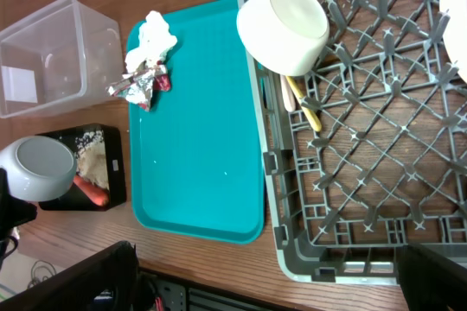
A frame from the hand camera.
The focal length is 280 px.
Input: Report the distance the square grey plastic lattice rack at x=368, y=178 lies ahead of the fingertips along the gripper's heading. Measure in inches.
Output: 10.6in
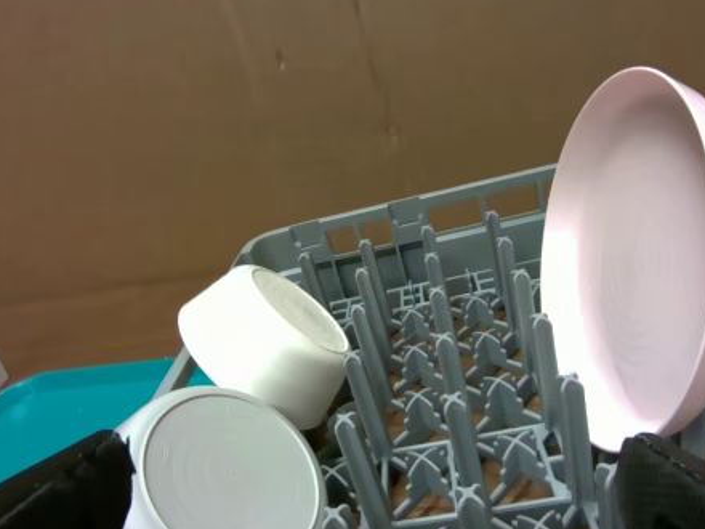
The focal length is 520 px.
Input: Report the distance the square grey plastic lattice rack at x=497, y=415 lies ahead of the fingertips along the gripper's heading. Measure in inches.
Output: 7.5in
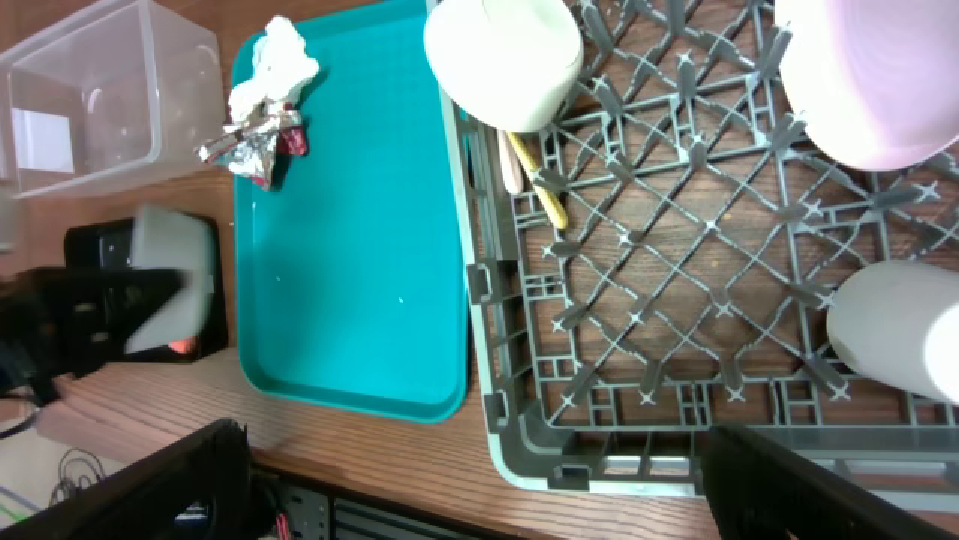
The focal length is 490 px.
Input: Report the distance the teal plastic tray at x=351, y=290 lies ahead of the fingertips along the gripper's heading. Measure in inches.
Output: 15.4in
